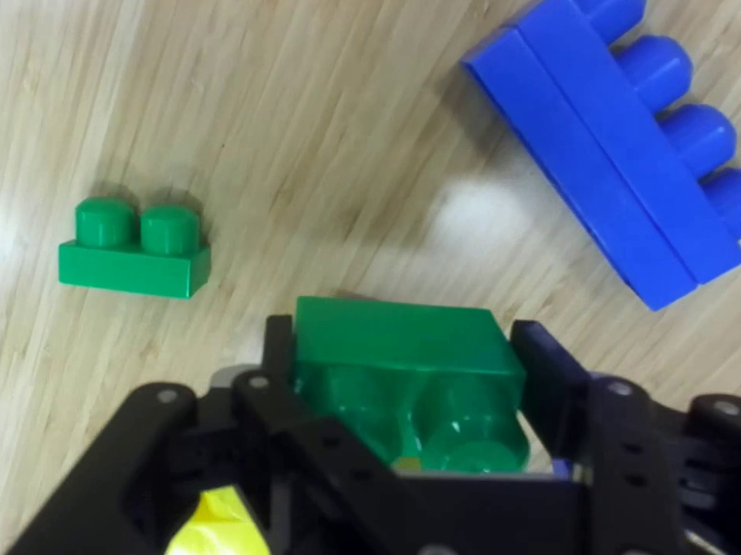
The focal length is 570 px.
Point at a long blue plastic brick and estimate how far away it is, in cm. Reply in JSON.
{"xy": [502, 64], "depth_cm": 20.0}
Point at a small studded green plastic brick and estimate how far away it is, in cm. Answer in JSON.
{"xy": [410, 368], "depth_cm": 14.9}
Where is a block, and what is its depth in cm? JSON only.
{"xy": [132, 255], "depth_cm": 24.6}
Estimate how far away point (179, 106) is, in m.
0.250
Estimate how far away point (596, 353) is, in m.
0.278
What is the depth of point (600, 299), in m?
0.266
